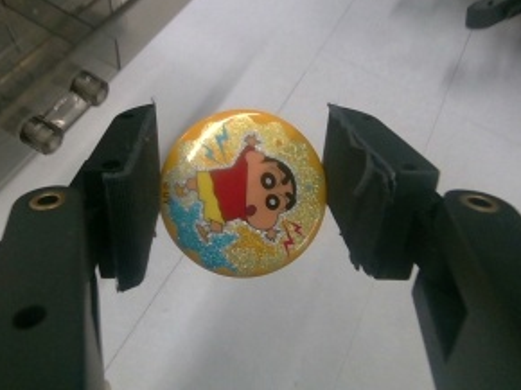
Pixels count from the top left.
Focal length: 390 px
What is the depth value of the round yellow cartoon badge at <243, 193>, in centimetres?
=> 9.0 centimetres
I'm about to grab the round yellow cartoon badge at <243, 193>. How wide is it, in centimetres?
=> 3.8 centimetres
